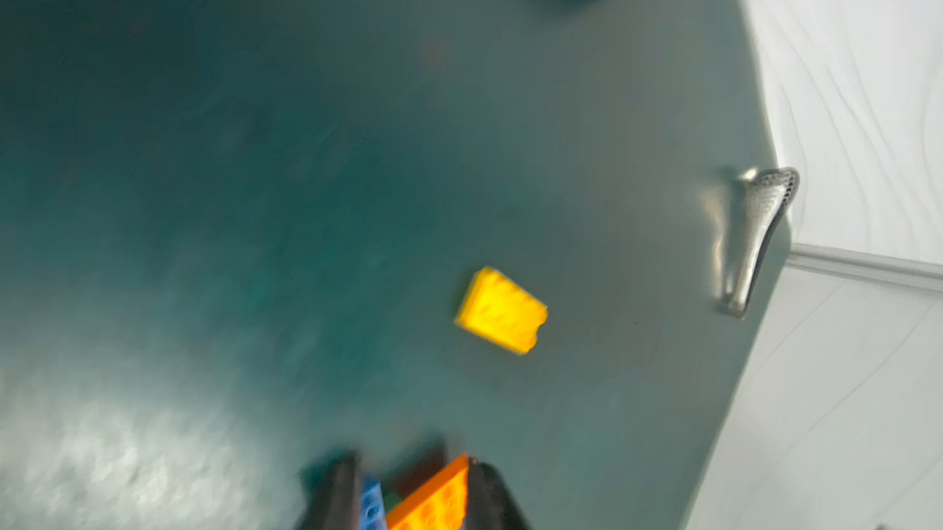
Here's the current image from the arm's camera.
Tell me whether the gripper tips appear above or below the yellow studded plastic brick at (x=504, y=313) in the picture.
Below.
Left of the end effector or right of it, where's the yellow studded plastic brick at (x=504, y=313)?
Right.
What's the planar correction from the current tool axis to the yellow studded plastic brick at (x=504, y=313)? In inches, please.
Right: 2.1 inches, down: 2.4 inches.
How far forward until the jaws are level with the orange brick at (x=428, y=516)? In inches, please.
3.3 inches.
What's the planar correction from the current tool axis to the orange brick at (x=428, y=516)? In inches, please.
Right: 0.2 inches, down: 5.5 inches.
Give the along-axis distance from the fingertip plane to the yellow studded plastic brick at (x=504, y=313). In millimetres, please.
153 millimetres.
